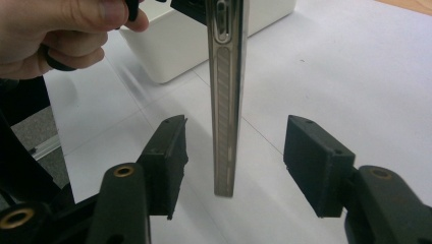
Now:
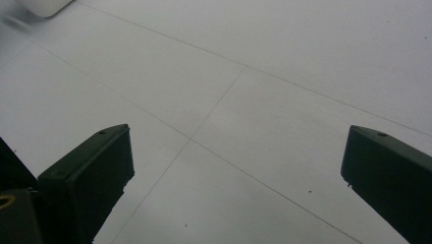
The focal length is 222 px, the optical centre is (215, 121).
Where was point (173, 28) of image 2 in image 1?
hidden
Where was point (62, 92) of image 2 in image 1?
hidden
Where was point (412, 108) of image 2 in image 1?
out of view
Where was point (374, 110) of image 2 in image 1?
out of view
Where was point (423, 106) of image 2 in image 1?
out of view
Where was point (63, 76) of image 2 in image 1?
hidden
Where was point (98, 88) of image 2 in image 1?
[205, 222]
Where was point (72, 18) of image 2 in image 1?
[186, 94]
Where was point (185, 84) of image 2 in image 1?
out of view
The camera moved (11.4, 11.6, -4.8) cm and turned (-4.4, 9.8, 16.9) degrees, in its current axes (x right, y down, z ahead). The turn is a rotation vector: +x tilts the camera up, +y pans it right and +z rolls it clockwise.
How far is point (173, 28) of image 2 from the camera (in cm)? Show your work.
Match in image 1: hidden, so can't triangulate
Estimated depth ≈ 27.4 cm
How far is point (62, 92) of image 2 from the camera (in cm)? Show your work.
Match in image 1: hidden, so can't triangulate
Estimated depth ≈ 25.9 cm
